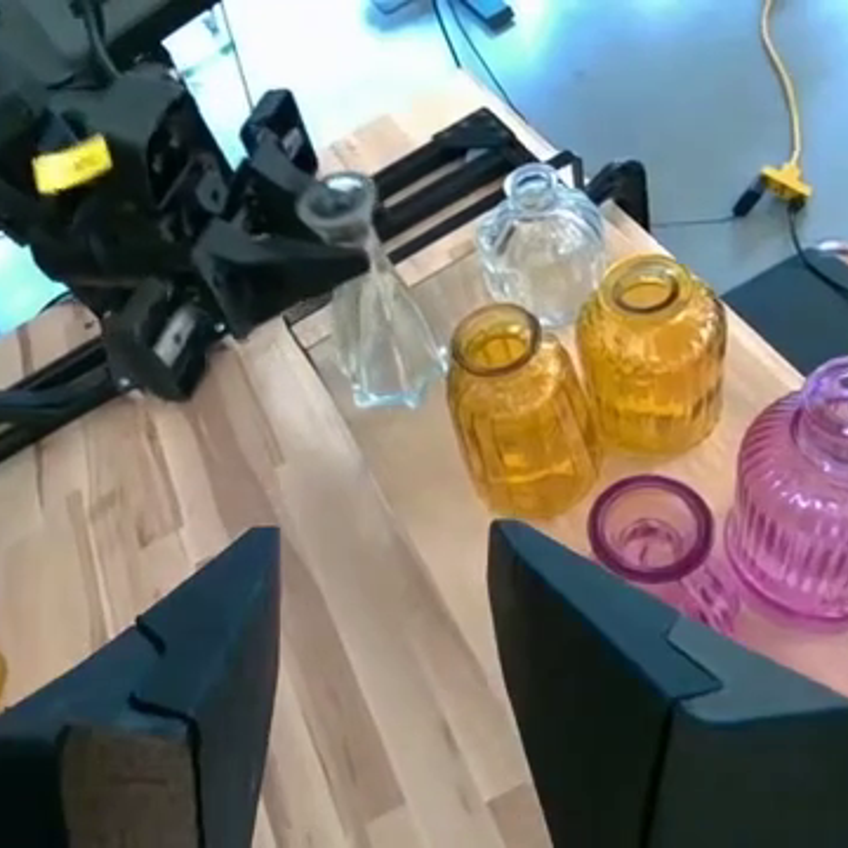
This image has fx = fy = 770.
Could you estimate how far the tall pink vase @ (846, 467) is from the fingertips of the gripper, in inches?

About 7.8 inches straight-line.

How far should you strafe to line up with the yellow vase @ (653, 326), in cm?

12.6 centimetres right to line up with the yellow vase @ (653, 326).

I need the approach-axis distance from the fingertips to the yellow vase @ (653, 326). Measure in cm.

Close to 21.0 centimetres.

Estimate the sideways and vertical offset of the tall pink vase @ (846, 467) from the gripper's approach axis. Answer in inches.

The in-plane displacement from the gripper axis to the tall pink vase @ (846, 467) amounts to 6.0 inches right and 1.5 inches down.

